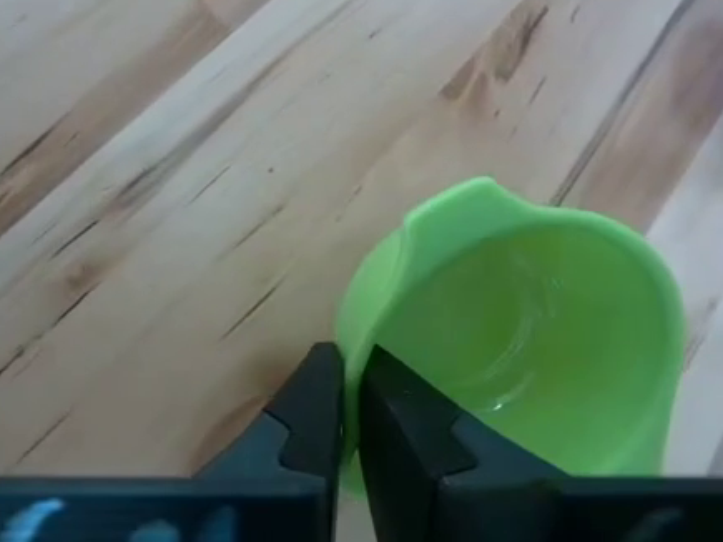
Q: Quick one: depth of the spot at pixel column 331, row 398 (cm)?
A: 7.9
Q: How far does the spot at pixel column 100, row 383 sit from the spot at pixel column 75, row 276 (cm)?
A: 2.2
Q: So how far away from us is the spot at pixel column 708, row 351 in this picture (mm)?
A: 215
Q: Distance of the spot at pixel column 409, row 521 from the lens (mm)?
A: 70
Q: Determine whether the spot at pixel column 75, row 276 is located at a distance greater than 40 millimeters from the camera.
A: yes
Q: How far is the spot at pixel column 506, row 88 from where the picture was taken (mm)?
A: 158
